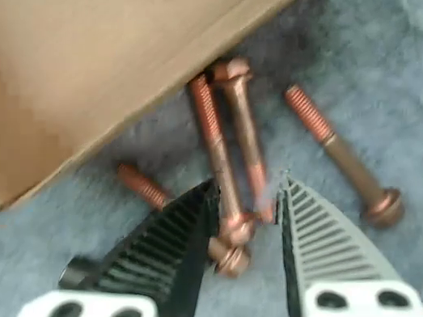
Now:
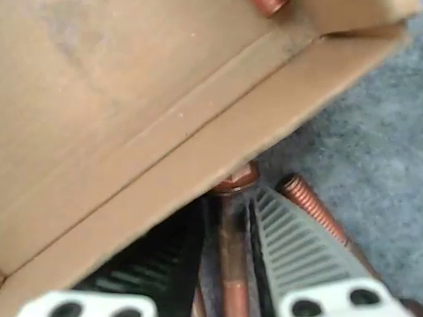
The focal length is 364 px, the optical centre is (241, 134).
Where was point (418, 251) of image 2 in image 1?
[392, 147]
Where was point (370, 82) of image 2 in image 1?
[357, 8]
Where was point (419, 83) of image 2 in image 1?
[391, 10]
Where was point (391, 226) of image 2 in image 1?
[371, 126]
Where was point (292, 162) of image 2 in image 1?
[296, 71]
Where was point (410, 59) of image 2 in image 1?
out of view
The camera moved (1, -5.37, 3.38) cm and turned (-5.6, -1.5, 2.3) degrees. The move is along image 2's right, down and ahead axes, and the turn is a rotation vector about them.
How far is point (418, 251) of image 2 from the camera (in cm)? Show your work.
In image 1: (392, 147)
Lens distortion: small
With the camera's turn undone = (392, 147) rotated by (5.6, 1.5, -2.3) degrees = (403, 105)
Disparity in y = 105 - 251 = -146 px
Pixels from centre = 105 - 134 = -29 px
Depth = (focal length · move down - pixels from centre · move ahead) / disparity = (364 · (-5.37) - (-29) · 3.38) / (-146) = (-1954.68 - (-98.02)) / (-146) = -1856.66 / (-146) = 12.7 cm
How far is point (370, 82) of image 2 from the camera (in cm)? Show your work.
In image 1: (357, 8)
Lens distortion: small
With the camera's turn undone = (357, 8) rotated by (5.6, 1.5, -2.3) degrees = (366, -40)
Disparity in y = -40 - 82 = -122 px
Pixels from centre = -40 - 134 = -174 px
Depth = (focal length · move down - pixels from centre · move ahead) / disparity = (364 · (-5.37) - (-174) · 3.38) / (-122) = (-1954.68 - (-588.12)) / (-122) = -1366.56 / (-122) = 11.2 cm
